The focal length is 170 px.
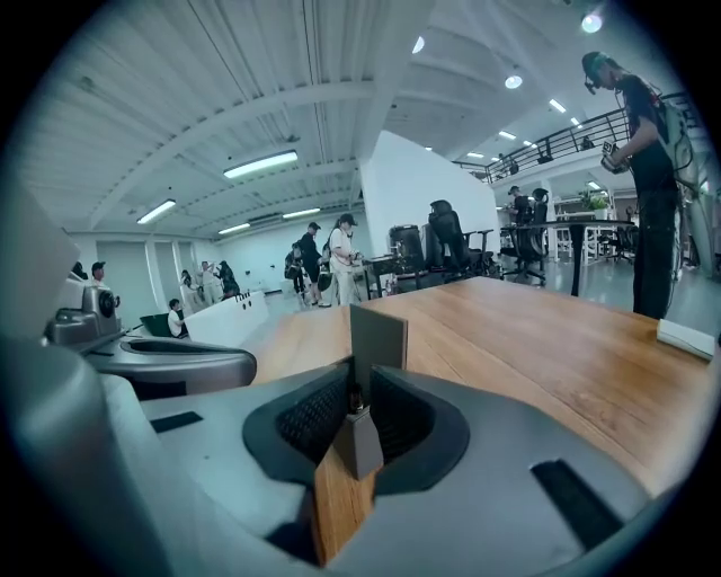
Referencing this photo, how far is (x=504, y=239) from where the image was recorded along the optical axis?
4490 millimetres

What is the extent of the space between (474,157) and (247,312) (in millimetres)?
9394

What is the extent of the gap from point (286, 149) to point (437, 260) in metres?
3.342

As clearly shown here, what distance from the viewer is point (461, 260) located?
5.817 ft

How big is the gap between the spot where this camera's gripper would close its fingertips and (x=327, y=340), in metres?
0.370

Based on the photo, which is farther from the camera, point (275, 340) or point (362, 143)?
point (362, 143)

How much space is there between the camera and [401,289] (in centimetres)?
243.6

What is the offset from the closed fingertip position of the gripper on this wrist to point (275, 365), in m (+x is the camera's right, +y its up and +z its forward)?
(-0.199, -0.141, 0.249)

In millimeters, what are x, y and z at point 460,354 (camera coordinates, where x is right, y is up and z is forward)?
(190, -135, 287)

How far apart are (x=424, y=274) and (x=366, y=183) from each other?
6.744ft

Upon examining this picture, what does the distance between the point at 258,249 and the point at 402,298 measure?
5.424m

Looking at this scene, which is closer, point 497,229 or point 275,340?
point 275,340

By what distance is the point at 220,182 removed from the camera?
237.4 centimetres

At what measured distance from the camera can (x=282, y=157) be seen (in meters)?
1.913

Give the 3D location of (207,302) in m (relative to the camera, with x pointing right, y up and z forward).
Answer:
(-4.450, -0.524, 3.896)

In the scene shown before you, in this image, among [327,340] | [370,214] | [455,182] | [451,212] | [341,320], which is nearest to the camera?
[327,340]

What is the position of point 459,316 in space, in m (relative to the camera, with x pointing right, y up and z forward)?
(0.277, -0.090, 0.440)

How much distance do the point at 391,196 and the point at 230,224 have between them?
4.634 m

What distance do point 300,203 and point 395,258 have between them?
3944mm

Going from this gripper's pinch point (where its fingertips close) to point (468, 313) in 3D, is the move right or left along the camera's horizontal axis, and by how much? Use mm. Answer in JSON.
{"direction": "right", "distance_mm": 315}

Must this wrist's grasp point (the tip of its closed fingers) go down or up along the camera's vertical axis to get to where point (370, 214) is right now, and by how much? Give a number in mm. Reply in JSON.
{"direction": "up", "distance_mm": 1320}

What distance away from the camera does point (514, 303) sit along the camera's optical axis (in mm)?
422

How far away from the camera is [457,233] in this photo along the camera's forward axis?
167.0 cm

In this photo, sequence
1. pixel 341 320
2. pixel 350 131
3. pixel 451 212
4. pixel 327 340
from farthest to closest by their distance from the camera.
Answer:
1. pixel 350 131
2. pixel 451 212
3. pixel 341 320
4. pixel 327 340

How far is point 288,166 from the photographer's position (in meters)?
2.692

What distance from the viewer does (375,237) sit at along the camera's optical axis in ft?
9.795

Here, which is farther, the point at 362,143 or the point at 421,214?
the point at 421,214
